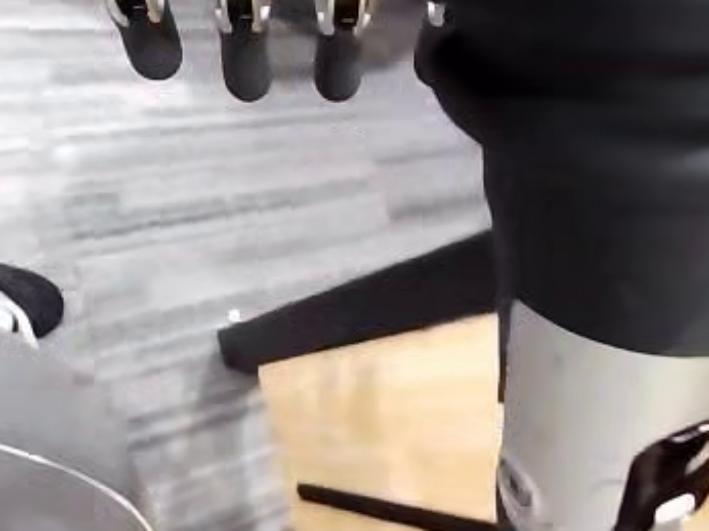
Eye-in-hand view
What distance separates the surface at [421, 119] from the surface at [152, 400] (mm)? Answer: It comes to 579 millimetres.
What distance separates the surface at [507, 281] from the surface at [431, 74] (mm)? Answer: It comes to 28 millimetres.
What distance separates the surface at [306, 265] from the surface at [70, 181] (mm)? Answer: It comes to 306 millimetres.
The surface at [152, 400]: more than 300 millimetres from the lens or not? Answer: Yes
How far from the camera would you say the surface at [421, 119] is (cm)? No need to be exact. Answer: It's roughly 97 centimetres from the lens.
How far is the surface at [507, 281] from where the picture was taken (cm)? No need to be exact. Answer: Close to 8 centimetres.
